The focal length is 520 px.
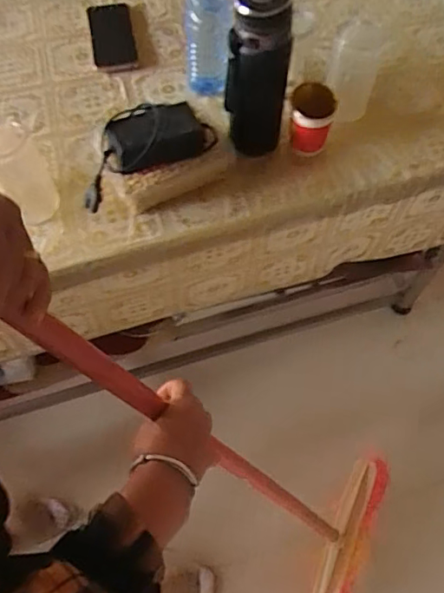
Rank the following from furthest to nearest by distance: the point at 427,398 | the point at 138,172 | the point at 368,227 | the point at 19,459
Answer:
the point at 427,398 > the point at 19,459 > the point at 368,227 > the point at 138,172

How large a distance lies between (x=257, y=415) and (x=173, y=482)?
41.77 inches

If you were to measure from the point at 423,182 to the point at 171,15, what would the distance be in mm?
536

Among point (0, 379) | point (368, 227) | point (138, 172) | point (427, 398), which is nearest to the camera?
point (138, 172)

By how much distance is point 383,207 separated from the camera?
0.79 m

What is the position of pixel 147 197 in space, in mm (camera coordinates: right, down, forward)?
(-101, -134, 700)

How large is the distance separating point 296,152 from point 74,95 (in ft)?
1.23

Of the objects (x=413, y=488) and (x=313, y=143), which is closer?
(x=313, y=143)

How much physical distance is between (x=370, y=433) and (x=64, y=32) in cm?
114.9

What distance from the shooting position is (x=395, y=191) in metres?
0.75

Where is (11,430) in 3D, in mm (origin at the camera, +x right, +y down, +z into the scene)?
(-474, 300, 1197)

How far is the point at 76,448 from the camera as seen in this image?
1.20 m

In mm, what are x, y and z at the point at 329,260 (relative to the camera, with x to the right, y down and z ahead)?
(185, -63, 881)

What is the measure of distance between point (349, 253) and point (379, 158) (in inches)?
7.58

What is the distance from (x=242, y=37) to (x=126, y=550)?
545mm

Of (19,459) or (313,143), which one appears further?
(19,459)

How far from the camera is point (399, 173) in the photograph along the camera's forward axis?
74.9 centimetres

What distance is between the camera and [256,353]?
1480mm

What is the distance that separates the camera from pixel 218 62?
2.550 ft

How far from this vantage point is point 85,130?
31.25 inches

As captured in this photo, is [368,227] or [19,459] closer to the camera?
[368,227]

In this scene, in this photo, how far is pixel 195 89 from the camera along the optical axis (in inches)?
32.97

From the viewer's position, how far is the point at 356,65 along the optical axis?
0.71m
